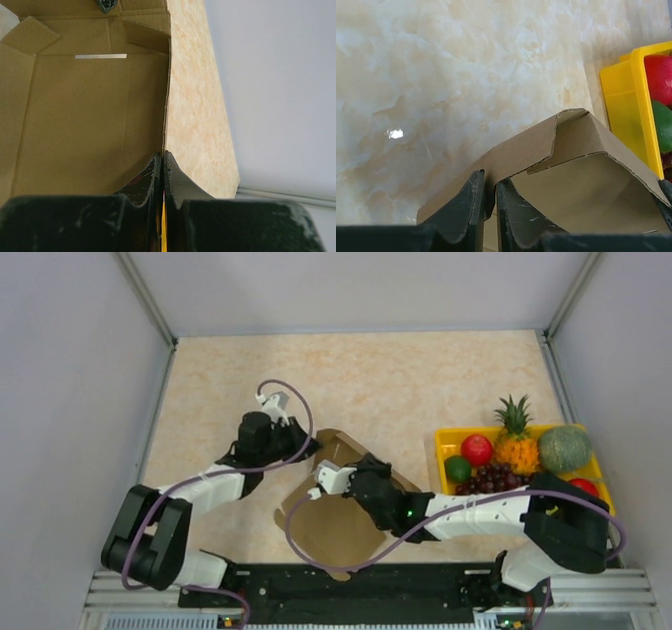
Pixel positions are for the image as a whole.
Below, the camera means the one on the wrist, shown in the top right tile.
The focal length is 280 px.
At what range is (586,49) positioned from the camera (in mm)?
388

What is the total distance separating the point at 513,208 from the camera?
3.64 inches

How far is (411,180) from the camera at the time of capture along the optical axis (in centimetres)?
20.5

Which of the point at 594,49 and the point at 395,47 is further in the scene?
the point at 594,49

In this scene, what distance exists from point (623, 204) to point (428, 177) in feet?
0.504

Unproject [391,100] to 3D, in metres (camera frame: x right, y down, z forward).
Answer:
(-0.081, -0.018, 0.201)

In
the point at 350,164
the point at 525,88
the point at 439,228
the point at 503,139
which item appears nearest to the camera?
the point at 439,228

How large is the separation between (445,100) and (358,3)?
0.299 feet

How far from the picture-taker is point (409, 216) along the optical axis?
201 mm

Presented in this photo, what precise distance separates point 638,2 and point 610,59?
0.548ft

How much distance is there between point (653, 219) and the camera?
21.2 centimetres

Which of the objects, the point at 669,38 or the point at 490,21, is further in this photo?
the point at 669,38

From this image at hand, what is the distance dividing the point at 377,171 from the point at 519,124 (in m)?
0.145

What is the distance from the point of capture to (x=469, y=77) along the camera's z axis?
0.251 meters

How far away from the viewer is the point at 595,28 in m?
0.410

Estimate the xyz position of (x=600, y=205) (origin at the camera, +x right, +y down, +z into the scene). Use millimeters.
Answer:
(75, 62, 220)

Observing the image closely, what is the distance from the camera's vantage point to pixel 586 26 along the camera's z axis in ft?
1.289
